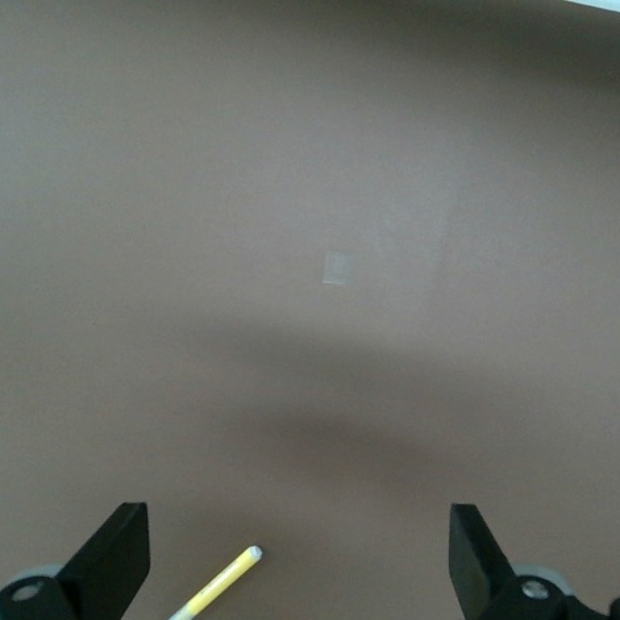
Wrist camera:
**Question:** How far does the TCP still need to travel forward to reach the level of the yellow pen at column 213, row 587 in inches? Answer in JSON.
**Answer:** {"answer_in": 13.2}

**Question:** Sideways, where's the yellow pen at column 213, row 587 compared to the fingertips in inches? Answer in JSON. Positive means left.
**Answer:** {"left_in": 4.4}

